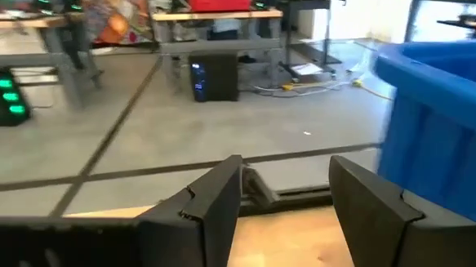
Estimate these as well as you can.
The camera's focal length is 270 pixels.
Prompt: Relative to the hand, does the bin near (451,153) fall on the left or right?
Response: Right

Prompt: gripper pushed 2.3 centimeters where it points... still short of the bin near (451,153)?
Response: Yes

